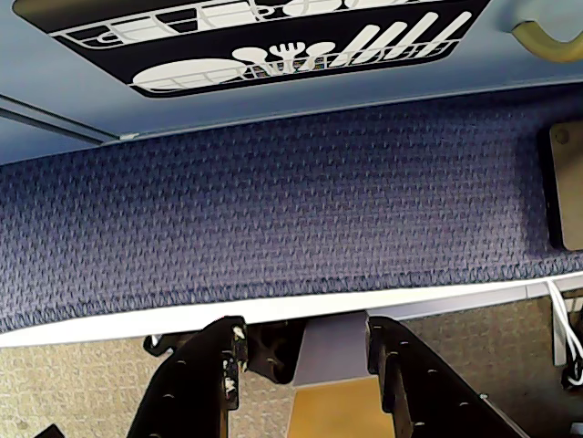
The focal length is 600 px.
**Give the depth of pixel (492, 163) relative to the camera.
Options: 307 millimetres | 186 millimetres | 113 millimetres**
307 millimetres

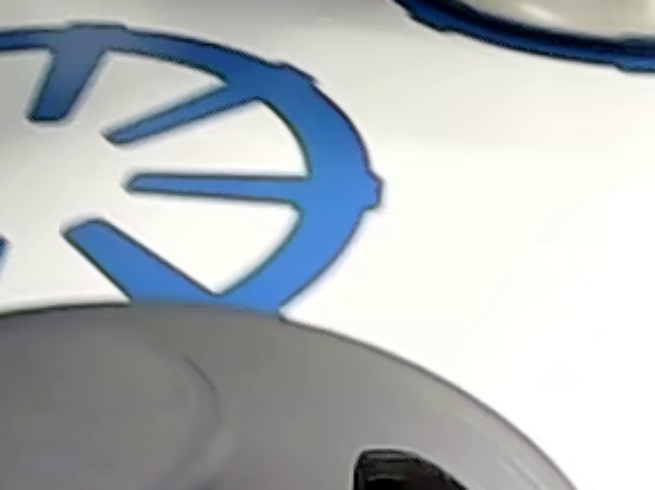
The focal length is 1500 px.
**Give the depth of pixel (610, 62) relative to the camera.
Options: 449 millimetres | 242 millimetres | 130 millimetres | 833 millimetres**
242 millimetres

